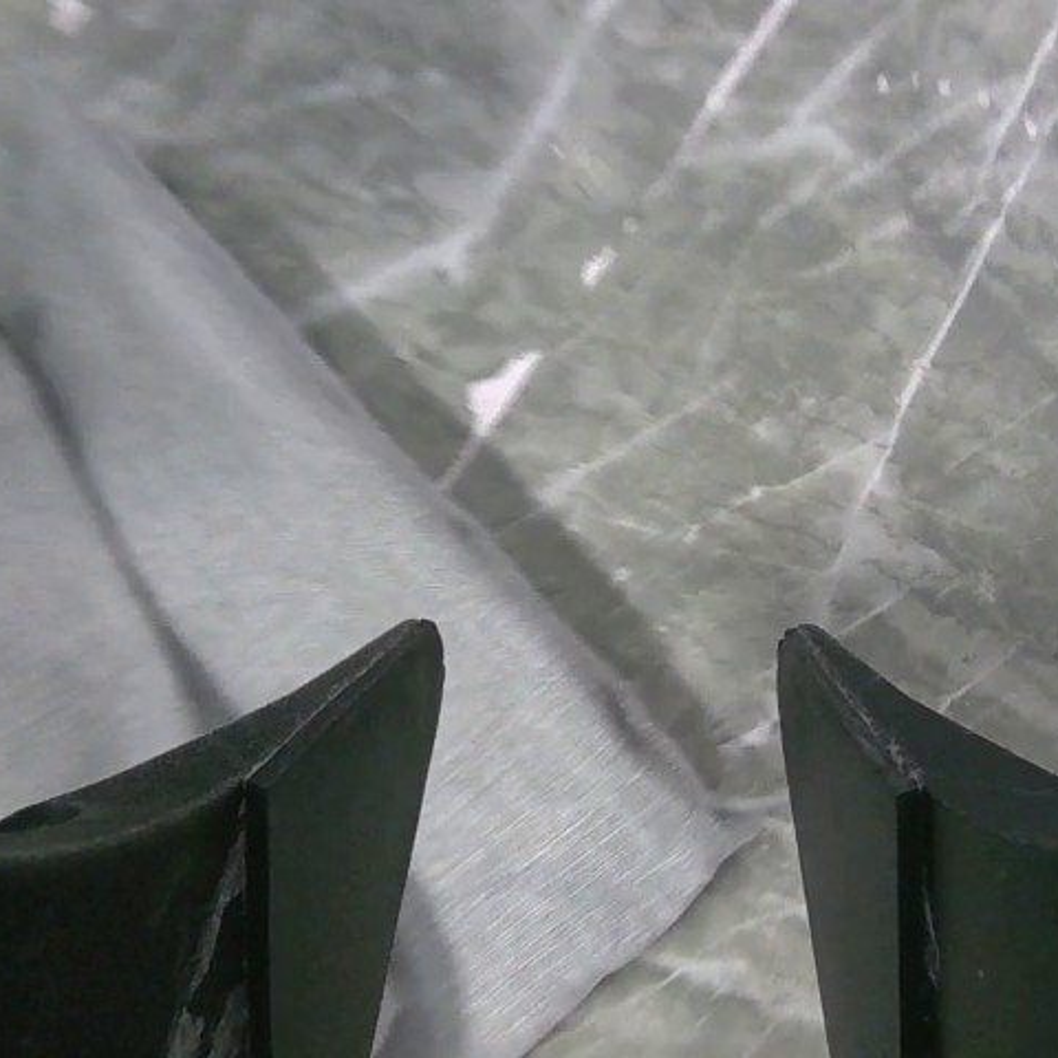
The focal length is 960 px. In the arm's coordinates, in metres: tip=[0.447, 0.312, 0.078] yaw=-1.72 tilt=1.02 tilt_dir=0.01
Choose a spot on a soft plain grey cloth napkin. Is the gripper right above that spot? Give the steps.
Soft plain grey cloth napkin: at (80, 516)
Where the gripper would land: (695, 647)
Offset right in the image ~ -0.161 m
Offset up in the image ~ 0.033 m
Image right, in the arm's axes = (cos(yaw), sin(yaw)) = (cos(-1.72), sin(-1.72)) = (-0.149, -0.989)
Image up, in the arm's axes = (-sin(yaw), cos(yaw)) = (0.989, -0.149)
Move = offset right * image right + offset up * image up = -0.161 * (-0.149, -0.989) + 0.033 * (0.989, -0.149) = (0.057, 0.154) m
New position = tip + move = (0.447, 0.312) + (0.057, 0.154) = (0.504, 0.466) m
Distance to move = sqrt(0.057**2 + 0.154**2) = 0.164 m
Lined up (within 0.02 m)? 0.164 >= 0.02, so no
